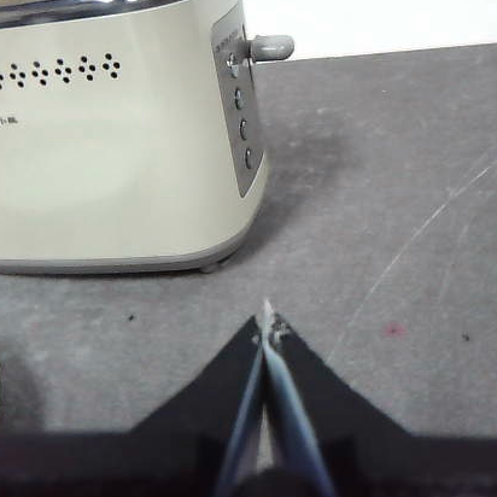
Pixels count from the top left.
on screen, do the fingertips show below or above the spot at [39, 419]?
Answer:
above
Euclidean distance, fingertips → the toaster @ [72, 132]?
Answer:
8.6 in
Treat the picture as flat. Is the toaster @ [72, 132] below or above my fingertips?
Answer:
above
